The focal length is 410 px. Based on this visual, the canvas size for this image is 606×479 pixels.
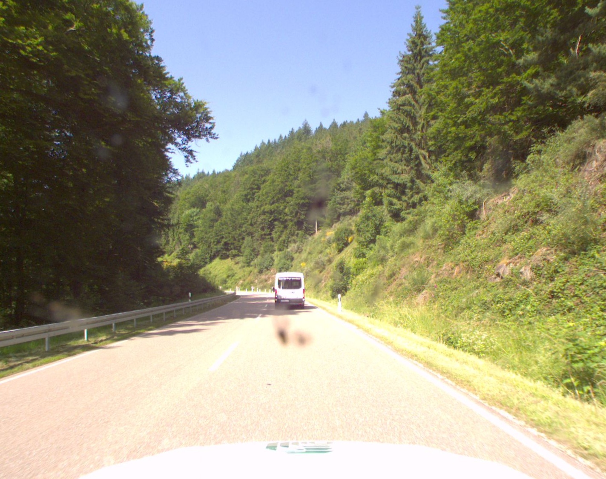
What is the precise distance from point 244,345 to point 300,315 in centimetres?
1139

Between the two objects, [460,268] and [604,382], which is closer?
[604,382]

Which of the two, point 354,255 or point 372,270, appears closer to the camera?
point 372,270

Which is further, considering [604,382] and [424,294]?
[424,294]

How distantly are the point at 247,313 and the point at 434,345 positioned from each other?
15236mm

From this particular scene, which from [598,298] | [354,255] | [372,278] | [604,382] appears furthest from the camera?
[354,255]

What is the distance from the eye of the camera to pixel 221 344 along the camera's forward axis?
36.1 feet

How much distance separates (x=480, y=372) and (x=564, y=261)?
25.9 ft

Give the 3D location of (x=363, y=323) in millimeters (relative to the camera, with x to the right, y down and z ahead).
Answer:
(2371, 3297, 16002)

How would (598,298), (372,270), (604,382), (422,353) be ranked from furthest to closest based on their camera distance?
(372,270) > (598,298) > (422,353) > (604,382)

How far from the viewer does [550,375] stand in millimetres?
7218

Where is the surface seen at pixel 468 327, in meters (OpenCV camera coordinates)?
(4.42, 2.35, 10.97)

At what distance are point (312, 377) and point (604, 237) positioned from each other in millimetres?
10409

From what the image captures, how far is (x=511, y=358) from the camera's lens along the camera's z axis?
8698mm

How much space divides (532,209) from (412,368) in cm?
1267

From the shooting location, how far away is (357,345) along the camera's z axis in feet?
34.3

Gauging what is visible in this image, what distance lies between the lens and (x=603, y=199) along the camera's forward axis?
1366 centimetres

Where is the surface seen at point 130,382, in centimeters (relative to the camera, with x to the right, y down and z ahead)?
(-284, 233, 654)

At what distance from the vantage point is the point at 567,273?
1193 centimetres

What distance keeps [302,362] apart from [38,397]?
15.0ft

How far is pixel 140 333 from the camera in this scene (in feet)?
47.2

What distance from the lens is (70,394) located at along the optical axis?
5.83m

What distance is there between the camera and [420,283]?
21922 millimetres
